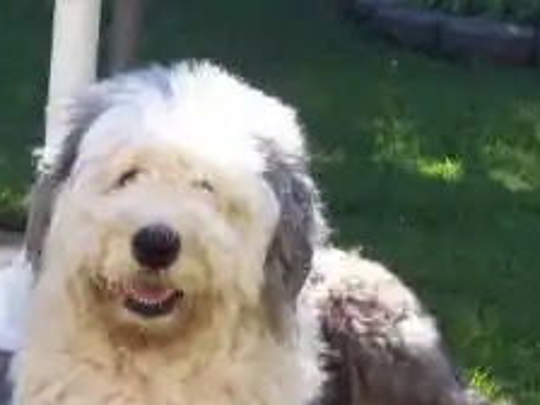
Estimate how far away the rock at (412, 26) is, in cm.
953.9
